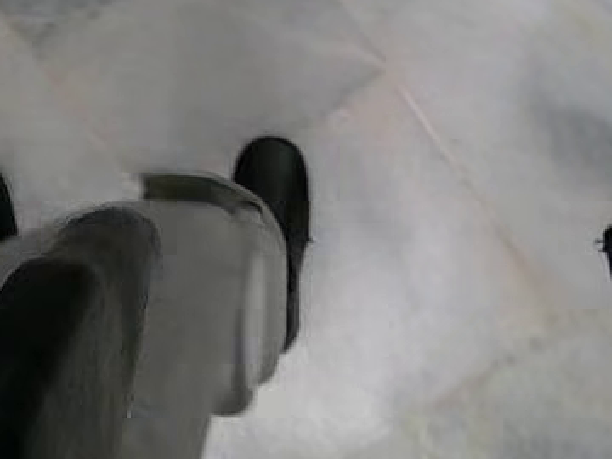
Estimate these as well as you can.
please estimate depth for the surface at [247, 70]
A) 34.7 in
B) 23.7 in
B
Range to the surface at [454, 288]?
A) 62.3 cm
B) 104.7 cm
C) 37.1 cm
A
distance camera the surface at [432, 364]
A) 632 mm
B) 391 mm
A
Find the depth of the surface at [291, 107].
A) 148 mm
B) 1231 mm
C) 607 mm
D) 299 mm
C
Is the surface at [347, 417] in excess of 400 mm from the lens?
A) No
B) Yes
B
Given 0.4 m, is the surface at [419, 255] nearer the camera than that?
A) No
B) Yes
A
